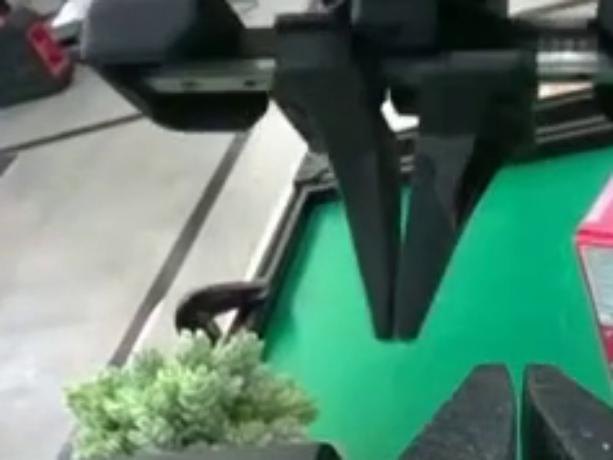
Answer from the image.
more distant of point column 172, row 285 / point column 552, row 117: Point column 172, row 285
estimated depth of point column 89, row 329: 2.43m
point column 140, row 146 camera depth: 3.25m
